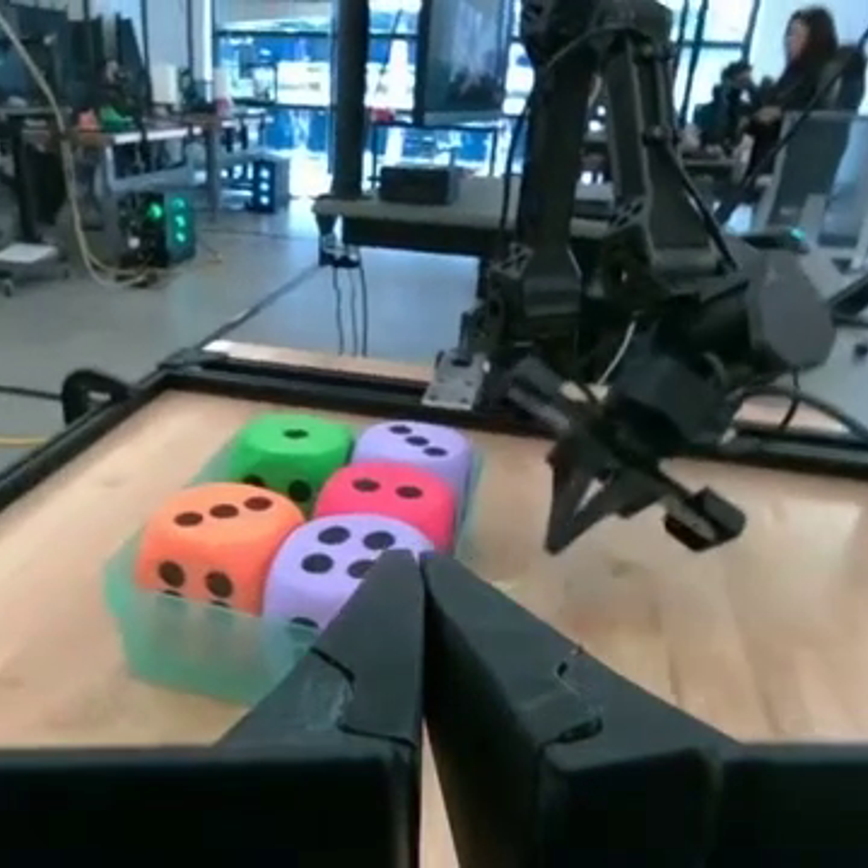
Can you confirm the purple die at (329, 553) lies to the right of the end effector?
no
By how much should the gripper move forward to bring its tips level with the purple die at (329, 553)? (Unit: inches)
10.4
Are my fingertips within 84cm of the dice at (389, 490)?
yes
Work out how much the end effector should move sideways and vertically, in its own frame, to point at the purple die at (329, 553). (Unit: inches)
0.7 left, 5.4 down
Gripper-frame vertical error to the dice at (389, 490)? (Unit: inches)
5.4 down
